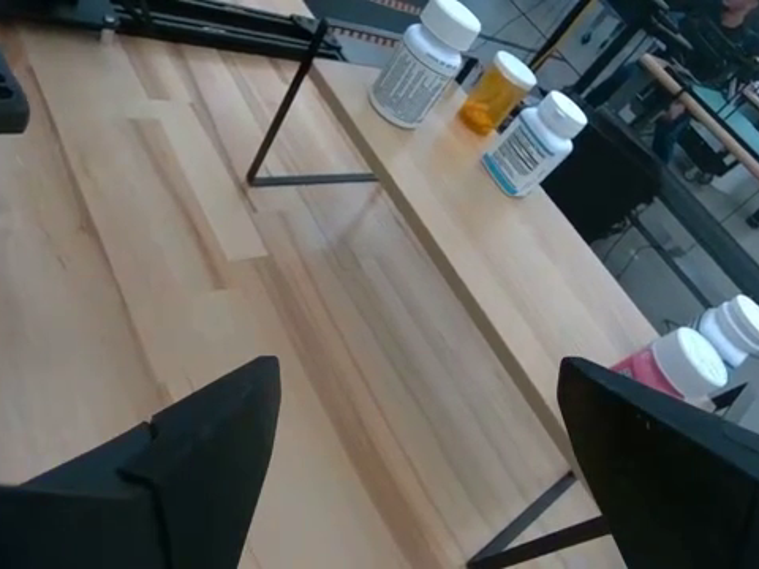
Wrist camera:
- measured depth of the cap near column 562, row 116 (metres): 0.405
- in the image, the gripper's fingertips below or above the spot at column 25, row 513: above
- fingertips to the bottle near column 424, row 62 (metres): 0.340
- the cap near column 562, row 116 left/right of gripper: right
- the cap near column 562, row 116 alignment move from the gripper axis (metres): right 0.136; up 0.041
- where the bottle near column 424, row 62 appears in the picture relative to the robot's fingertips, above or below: above
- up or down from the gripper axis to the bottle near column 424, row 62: up
